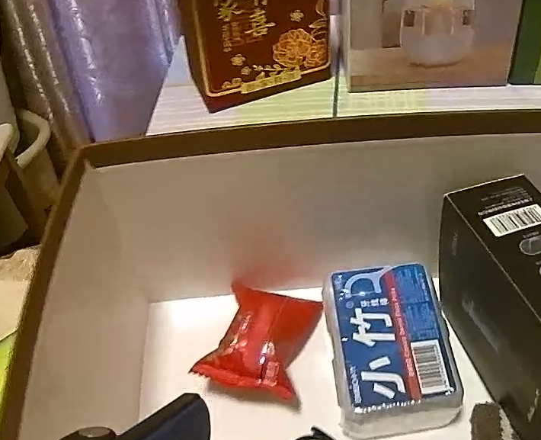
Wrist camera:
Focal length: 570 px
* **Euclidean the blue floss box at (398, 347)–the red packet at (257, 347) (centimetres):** 6.8
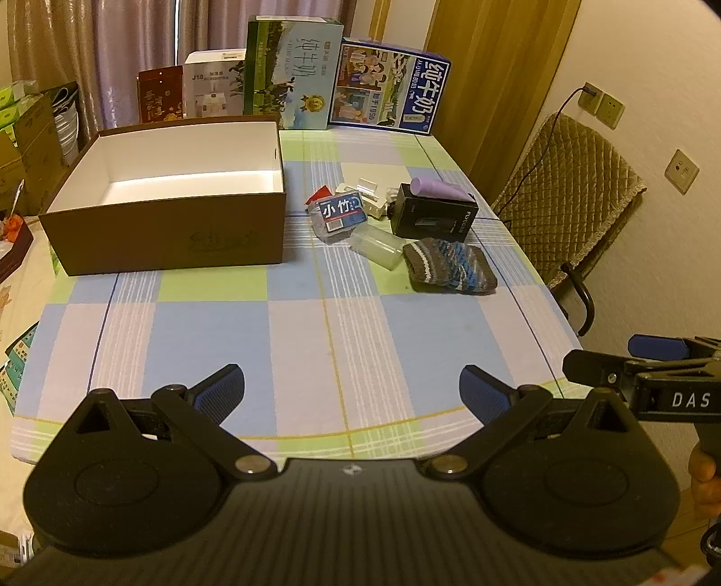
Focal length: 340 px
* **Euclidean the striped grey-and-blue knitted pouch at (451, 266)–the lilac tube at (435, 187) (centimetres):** 12.0
